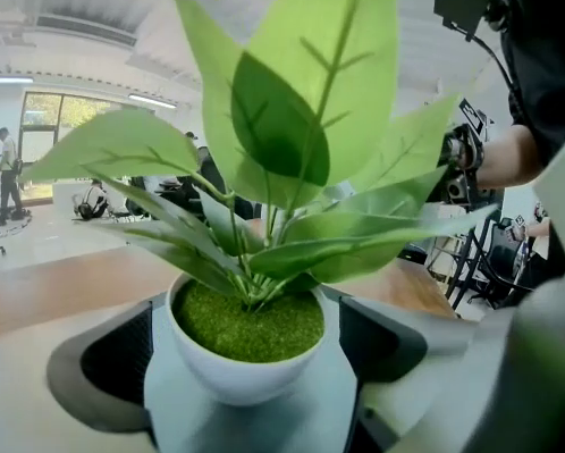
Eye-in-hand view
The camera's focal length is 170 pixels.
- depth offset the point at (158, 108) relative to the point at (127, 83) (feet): 4.0
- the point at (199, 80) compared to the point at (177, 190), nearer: point at (177, 190)
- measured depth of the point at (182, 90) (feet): 9.6
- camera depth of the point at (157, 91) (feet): 9.2
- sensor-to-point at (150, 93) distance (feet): 9.3
